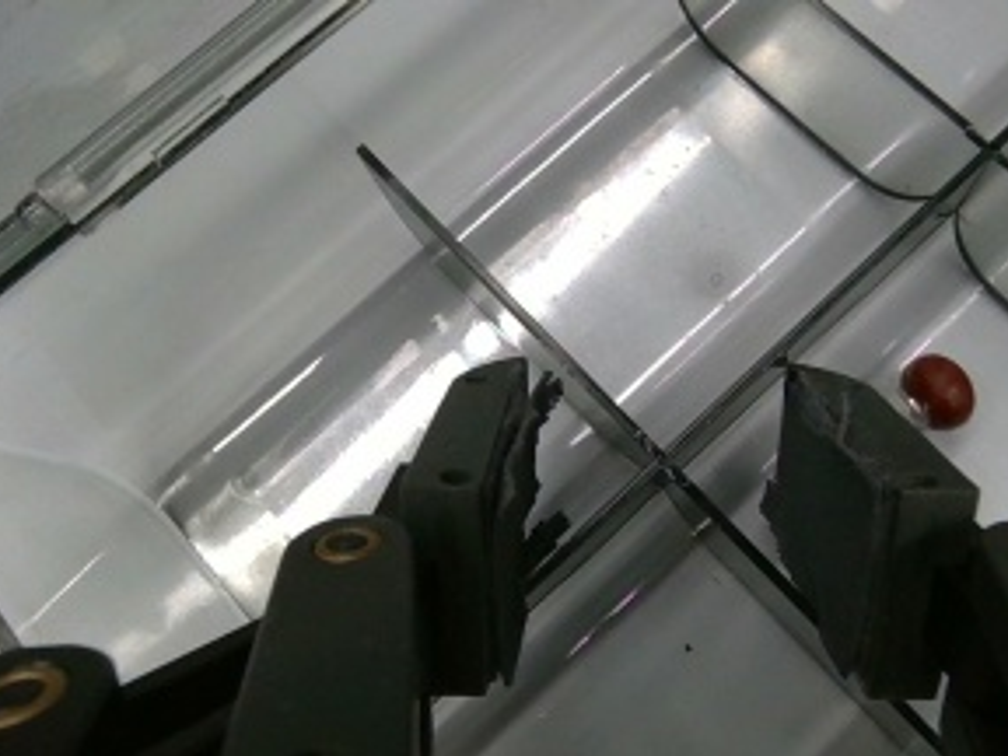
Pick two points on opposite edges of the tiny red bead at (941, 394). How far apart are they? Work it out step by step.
True size ≈ 1.0 cm
Edges: (910, 363), (965, 417)
Apparent size = √((965 − 910)² + (417 − 363)²) = 77 px
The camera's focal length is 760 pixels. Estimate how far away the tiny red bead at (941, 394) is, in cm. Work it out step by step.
Depth = focal length × true size / apparent size = 760 × 1.0 / 77 = 9.9 cm
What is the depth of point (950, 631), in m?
0.060
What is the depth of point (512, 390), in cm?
8.0
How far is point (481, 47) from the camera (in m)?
0.133
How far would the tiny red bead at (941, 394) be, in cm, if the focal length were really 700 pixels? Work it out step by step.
Depth = focal length × true size / apparent size = 700 × 1.0 / 77 = 9.1 cm
